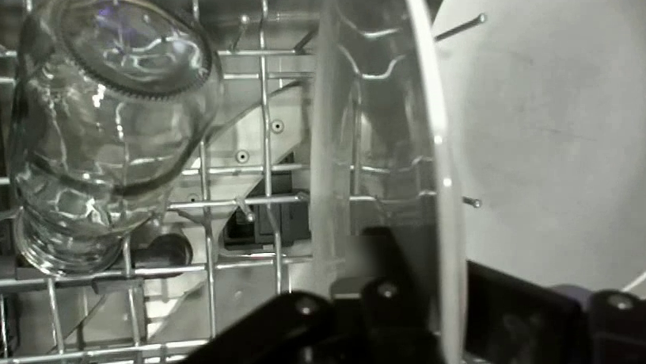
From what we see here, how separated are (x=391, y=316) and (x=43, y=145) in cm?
16.3

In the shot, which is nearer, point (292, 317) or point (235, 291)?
point (292, 317)

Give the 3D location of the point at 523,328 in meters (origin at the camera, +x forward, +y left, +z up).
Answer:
(0.106, -0.037, -0.027)

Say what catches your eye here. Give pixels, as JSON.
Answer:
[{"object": "clear glass", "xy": [111, 124]}]

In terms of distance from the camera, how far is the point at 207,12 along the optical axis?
0.354 meters

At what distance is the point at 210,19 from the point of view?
1.170 ft

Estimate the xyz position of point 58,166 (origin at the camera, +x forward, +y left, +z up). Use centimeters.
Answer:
(22.2, 10.2, 0.6)

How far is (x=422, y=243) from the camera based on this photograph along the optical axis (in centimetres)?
14.3

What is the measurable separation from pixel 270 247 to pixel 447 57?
164 millimetres

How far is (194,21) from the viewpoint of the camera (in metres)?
0.239

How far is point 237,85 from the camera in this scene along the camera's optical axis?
0.372 metres

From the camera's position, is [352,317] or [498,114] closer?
[352,317]

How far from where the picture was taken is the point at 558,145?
0.975ft

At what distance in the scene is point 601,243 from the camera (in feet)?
0.888

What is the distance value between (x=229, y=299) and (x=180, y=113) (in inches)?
7.35

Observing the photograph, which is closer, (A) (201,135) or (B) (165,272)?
(A) (201,135)

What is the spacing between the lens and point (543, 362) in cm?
9.6

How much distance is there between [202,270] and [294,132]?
11.2 centimetres
